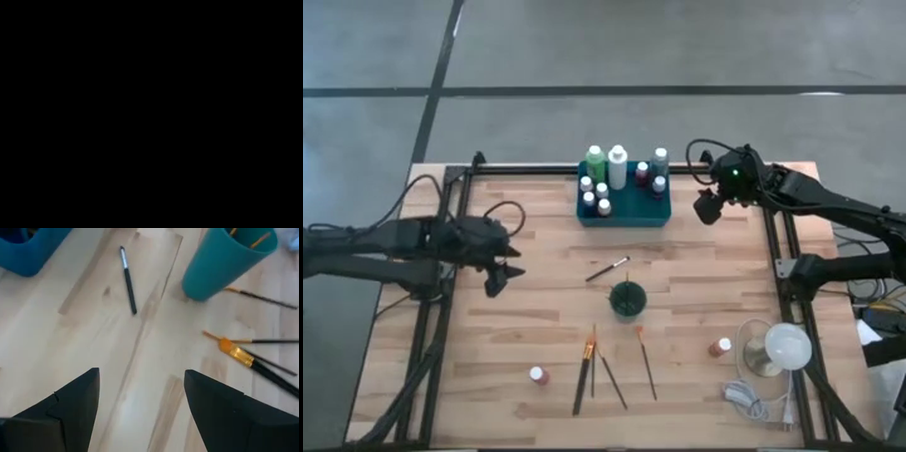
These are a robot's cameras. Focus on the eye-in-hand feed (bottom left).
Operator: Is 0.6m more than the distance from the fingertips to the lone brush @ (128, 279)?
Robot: Yes.
